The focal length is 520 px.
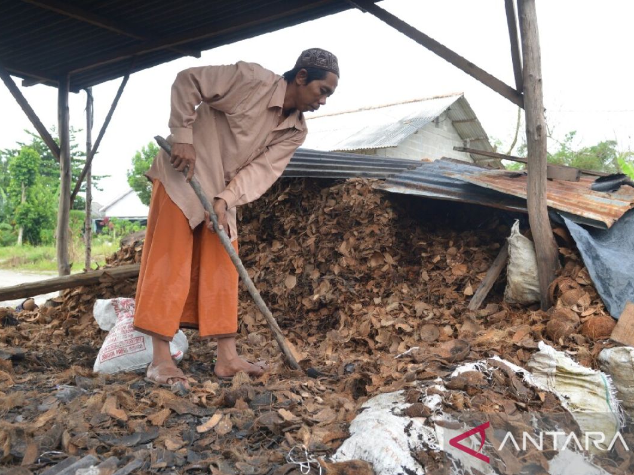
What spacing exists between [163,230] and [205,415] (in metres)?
1.00

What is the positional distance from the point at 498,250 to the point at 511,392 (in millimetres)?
2057

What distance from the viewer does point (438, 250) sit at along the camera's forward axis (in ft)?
14.2

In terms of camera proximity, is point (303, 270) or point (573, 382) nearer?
point (573, 382)

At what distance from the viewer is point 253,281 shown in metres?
4.61

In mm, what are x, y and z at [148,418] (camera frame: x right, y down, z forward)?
(-716, 771, 2227)

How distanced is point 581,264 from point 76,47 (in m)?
4.87

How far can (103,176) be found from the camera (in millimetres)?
32153

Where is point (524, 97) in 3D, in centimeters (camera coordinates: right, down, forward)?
(144, -97, 356)

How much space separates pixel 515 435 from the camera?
1.98 meters

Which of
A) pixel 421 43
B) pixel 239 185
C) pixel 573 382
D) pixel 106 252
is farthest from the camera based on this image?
pixel 106 252

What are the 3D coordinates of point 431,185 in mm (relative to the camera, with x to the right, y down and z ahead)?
(943, -430, 4241)

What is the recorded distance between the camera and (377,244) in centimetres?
432

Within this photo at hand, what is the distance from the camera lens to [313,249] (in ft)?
14.9

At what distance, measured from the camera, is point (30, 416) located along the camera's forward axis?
7.35 feet

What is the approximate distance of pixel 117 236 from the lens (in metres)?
23.3

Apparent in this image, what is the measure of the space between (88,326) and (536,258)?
11.9 feet

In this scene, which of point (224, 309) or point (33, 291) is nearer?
point (224, 309)

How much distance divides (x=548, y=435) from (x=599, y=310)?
3.98 feet

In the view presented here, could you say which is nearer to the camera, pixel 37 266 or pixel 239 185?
pixel 239 185

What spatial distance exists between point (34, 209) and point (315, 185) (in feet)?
65.2

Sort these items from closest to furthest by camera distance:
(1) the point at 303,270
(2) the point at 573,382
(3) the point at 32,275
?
(2) the point at 573,382 < (1) the point at 303,270 < (3) the point at 32,275

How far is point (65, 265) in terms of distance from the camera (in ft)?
20.4
